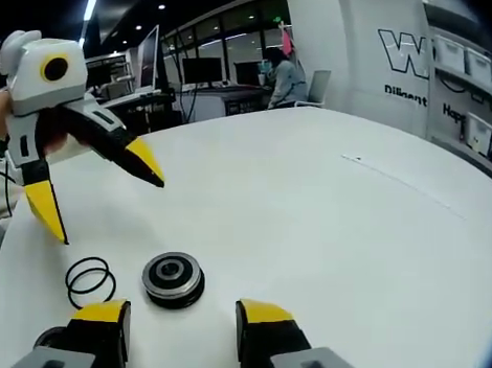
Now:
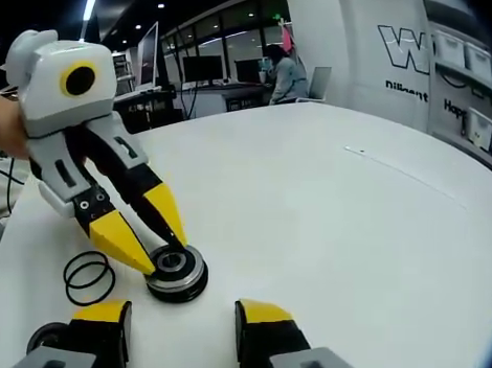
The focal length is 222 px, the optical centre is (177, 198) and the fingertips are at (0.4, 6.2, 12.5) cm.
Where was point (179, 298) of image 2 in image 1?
[177, 304]
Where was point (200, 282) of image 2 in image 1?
[197, 290]
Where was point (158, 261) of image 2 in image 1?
[157, 269]
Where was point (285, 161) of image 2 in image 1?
[282, 168]
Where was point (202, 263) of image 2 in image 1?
[199, 271]
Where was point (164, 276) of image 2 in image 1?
[163, 284]
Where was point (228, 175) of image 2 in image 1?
[226, 181]
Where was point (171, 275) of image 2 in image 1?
[169, 283]
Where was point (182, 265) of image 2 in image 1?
[180, 273]
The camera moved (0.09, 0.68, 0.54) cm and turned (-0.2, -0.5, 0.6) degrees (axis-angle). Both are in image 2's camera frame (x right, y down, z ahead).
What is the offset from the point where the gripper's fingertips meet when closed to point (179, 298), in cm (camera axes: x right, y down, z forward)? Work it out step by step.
Match in image 1: (177, 304)
Lens distortion: small
Without the rotation = (177, 304) rotated by (0.2, 0.5, -0.6) degrees = (180, 303)
Shift in y = 303 - 298 = 5 px, too small to triangulate
Estimated depth: about 13.2 cm
Right of the camera: about 0.2 cm
Down from the camera: about 6.4 cm
Offset = (right, down, depth) - fingertips = (0.2, 6.4, 13.2) - (0.4, 6.2, 12.5) = (-0.2, 0.2, 0.7) cm
Between the fingers? maybe
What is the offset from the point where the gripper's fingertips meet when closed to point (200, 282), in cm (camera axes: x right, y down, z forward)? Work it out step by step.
Match in image 1: (197, 290)
Lens distortion: small
Without the rotation = (197, 290) rotated by (0.2, 0.5, -0.6) degrees = (200, 289)
Shift in y = 289 - 282 = 7 px, too small to triangulate
Estimated depth: about 13.5 cm
Right of the camera: about 1.5 cm
Down from the camera: about 5.4 cm
Offset = (right, down, depth) - fingertips = (1.5, 5.4, 13.5) - (0.4, 6.2, 12.5) = (1.1, -0.8, 1.0) cm
Between the fingers? maybe
